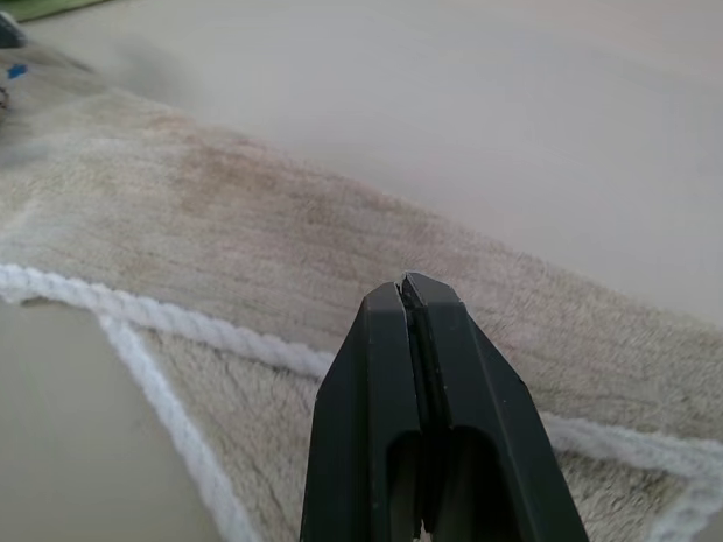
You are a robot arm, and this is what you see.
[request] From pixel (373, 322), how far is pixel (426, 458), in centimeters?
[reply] Approximately 2.1 centimeters
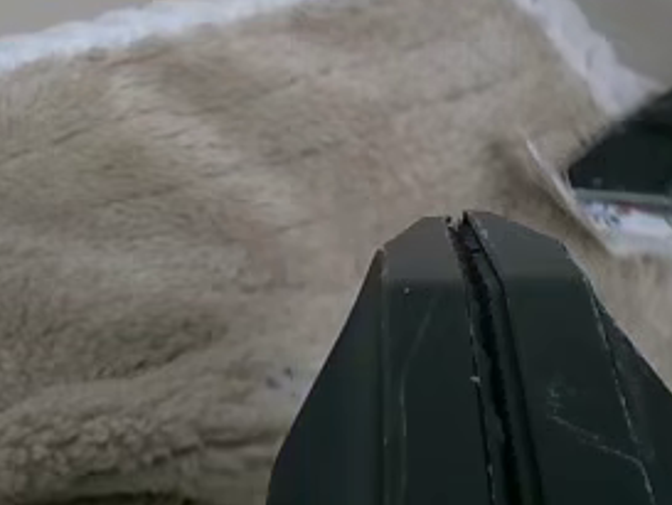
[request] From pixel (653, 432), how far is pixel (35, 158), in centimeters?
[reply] Approximately 11.9 centimeters
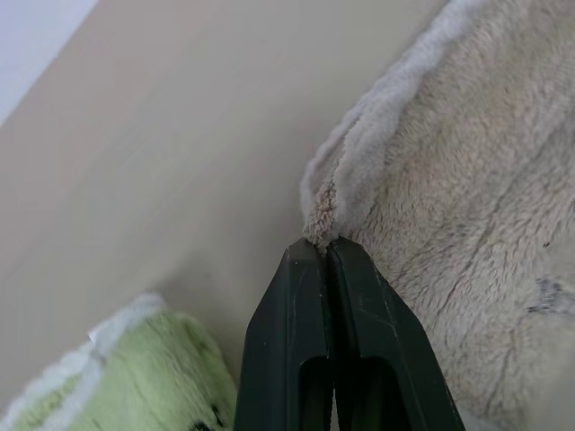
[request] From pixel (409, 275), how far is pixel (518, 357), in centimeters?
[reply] Approximately 3.3 centimeters
